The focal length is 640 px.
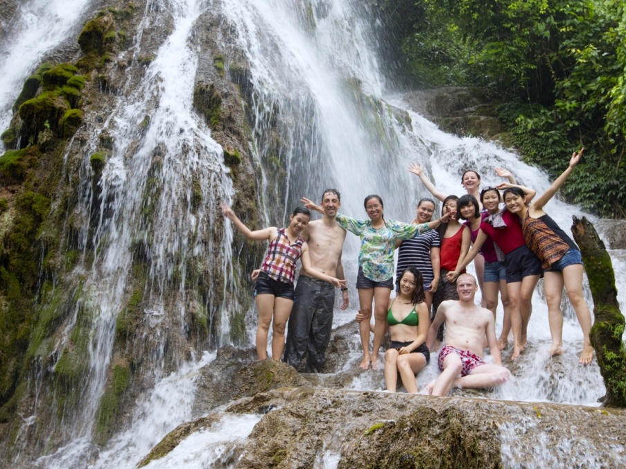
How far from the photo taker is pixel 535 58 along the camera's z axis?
1550 cm

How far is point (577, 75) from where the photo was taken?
46.4 feet

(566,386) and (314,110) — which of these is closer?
(566,386)

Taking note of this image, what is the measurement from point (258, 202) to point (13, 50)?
5970 mm

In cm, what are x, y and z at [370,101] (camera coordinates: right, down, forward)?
(114, -264, 1276)

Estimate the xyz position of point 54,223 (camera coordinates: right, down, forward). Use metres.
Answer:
(-3.05, -0.13, 7.49)

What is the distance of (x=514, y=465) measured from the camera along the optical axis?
329 cm

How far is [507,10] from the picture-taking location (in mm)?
14984

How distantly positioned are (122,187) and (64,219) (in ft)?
2.54

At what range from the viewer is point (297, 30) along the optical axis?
531 inches

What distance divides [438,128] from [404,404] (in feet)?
39.6

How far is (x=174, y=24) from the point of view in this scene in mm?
10830

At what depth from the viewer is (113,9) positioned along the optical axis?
10887mm

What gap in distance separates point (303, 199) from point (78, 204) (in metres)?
2.92

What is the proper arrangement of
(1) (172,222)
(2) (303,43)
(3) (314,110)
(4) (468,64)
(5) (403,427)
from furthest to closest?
(4) (468,64)
(2) (303,43)
(3) (314,110)
(1) (172,222)
(5) (403,427)

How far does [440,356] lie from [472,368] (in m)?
0.27

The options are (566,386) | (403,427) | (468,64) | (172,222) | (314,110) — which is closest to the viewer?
(403,427)

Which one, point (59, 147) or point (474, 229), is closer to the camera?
point (474, 229)

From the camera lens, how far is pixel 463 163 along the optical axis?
44.5ft

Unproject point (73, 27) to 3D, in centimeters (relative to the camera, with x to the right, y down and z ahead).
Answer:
(-427, -369, 1128)

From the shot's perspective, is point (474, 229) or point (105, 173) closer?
point (474, 229)

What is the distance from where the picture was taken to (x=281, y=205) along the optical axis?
909 centimetres

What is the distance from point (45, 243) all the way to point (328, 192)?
3485 millimetres
